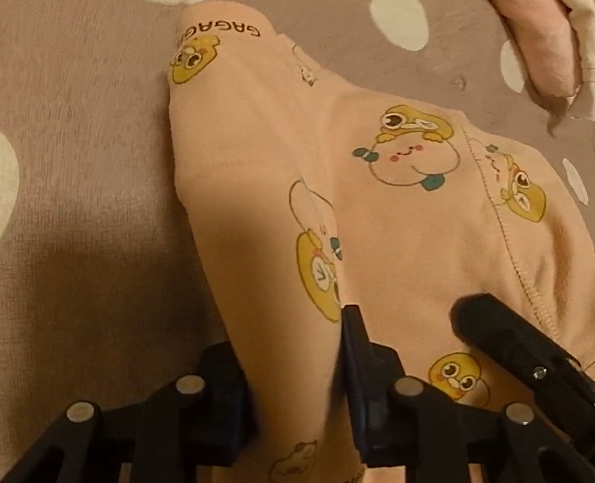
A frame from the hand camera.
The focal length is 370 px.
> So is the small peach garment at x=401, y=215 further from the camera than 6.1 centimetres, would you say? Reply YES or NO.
YES
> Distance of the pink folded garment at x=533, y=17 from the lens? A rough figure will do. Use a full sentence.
In this image, the depth of the pink folded garment at x=533, y=17 is roughly 29 centimetres.
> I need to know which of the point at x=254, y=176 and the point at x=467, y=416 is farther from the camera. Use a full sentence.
Seen from the camera, of the point at x=254, y=176 and the point at x=467, y=416 the further one is the point at x=254, y=176.
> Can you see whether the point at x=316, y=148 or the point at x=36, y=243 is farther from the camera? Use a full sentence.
Between the point at x=316, y=148 and the point at x=36, y=243, the more distant from the lens is the point at x=316, y=148.
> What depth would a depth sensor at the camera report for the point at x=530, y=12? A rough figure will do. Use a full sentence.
From where the picture was taken, the point at x=530, y=12 is about 29 centimetres away.
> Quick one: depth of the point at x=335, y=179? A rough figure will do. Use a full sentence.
The point at x=335, y=179 is at a depth of 14 centimetres.
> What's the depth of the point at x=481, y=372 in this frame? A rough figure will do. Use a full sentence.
The point at x=481, y=372 appears at a camera distance of 12 centimetres.
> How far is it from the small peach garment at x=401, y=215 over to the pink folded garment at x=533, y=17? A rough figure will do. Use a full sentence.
In the real scene, the small peach garment at x=401, y=215 and the pink folded garment at x=533, y=17 are separated by 36 centimetres, point to point.
